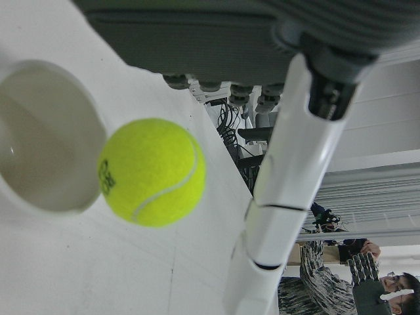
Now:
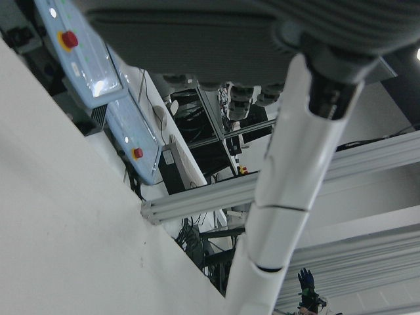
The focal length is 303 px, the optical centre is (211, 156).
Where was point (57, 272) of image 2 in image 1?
[112, 104]
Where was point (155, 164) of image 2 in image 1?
hidden
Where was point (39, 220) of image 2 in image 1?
[92, 41]
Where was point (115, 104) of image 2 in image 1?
out of view
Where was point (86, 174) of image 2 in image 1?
hidden
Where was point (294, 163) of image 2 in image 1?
moved
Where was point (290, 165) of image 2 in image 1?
moved
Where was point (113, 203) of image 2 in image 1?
hidden
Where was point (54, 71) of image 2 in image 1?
out of view
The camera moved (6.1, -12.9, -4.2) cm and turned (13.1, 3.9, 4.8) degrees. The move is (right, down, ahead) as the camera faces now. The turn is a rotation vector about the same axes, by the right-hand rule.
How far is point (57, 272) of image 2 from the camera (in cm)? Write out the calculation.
Same point in image 1: (112, 104)
Lens distortion: small
Corrected for the turn = (112, 104) rotated by (-13.1, -3.9, -4.8) degrees = (88, 183)
Disparity in y = 183 − 272 = -89 px
Pixels from centre = 183 − 156 = 27 px
Depth = (focal length × move down − pixels from centre × move ahead) ÷ disparity = (303 × (-12.9) − 27 × (-4.2)) ÷ (-89) = (-3908.7 − (-113.4)) ÷ (-89) = -3795.3 ÷ (-89) = 42.6 cm
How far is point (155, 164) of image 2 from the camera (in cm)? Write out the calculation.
Same point in image 1: hidden, so can't triangulate
Depth by eye ≈ 97.6 cm
